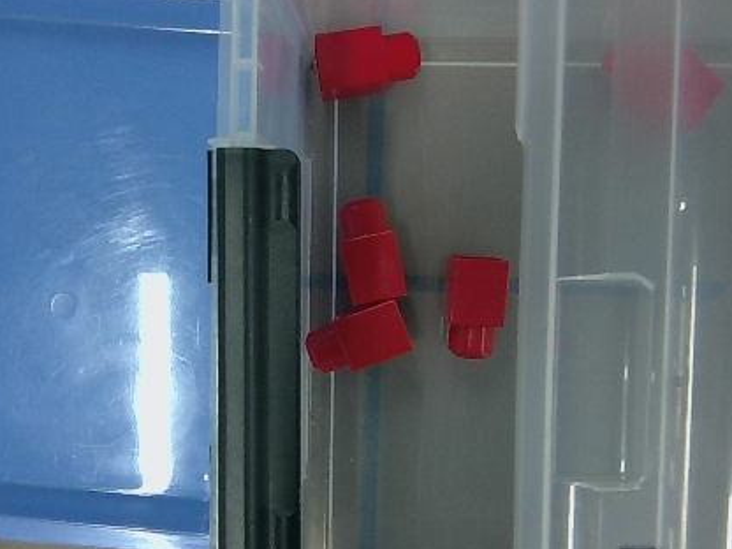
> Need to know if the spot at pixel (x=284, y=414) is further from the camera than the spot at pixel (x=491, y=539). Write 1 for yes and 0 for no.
0
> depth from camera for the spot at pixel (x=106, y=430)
roughly 49.0 cm
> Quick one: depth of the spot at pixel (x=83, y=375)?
roughly 48.7 cm
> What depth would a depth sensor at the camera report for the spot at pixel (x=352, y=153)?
roughly 48.5 cm
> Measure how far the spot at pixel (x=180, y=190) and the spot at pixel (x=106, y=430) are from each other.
roughly 15.4 cm
